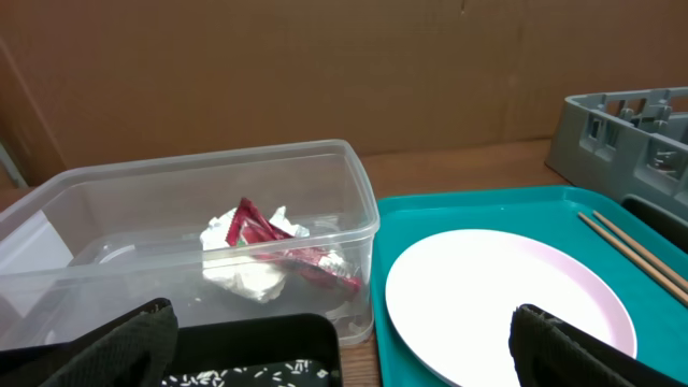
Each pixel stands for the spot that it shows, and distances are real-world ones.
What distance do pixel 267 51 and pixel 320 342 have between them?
43.8cm

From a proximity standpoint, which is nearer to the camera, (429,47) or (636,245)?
(636,245)

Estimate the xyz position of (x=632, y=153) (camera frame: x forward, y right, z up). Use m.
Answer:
(0.391, 0.326, 0.047)

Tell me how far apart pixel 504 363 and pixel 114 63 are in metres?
0.63

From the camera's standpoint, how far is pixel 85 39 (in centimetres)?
51.0

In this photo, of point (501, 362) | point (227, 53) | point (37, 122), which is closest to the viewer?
point (501, 362)

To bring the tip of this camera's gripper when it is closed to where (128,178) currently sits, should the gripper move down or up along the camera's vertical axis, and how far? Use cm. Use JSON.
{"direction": "up", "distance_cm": 5.1}

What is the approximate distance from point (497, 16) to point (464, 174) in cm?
24.6

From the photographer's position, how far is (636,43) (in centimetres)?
56.7

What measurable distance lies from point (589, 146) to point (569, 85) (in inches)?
7.71

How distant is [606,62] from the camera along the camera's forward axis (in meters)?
0.58

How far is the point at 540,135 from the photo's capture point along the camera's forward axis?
2.083ft

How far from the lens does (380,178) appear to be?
0.55 m

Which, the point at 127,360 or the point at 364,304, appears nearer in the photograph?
the point at 127,360

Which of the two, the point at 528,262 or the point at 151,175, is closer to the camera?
the point at 528,262

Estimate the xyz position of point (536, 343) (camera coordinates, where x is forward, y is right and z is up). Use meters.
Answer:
(0.083, 0.046, -0.036)

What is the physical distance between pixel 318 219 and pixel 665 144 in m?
0.38

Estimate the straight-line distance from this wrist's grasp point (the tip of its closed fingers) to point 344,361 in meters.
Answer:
0.20

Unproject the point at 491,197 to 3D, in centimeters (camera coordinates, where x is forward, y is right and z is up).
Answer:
(44.8, 18.9, -0.4)

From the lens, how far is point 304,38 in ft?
1.73

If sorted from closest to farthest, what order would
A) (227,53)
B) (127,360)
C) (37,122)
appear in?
(127,360)
(227,53)
(37,122)

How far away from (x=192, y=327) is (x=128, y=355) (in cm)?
20.0

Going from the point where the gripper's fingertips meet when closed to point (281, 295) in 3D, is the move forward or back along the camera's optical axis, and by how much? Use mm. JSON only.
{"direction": "forward", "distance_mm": 164}

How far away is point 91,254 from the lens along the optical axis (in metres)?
0.39

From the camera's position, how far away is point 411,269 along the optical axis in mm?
330

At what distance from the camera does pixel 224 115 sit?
22.76 inches

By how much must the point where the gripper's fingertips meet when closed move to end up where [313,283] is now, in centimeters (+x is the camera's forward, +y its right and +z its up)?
(16.5, -2.2, -3.2)
